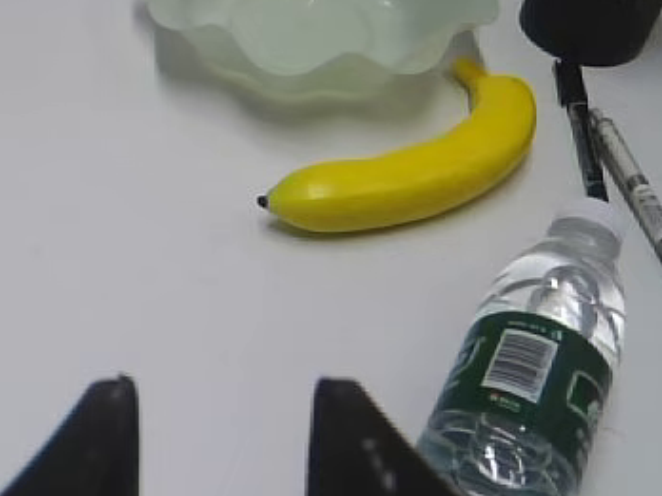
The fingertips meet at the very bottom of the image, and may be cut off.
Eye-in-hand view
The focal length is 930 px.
With respect to the gripper tips, the lateral displacement of the bottle located at (x=529, y=373) is 11.9 cm to the right.
The remaining forward travel before the fingers are even with the bottle located at (x=529, y=373) is 20.8 cm.
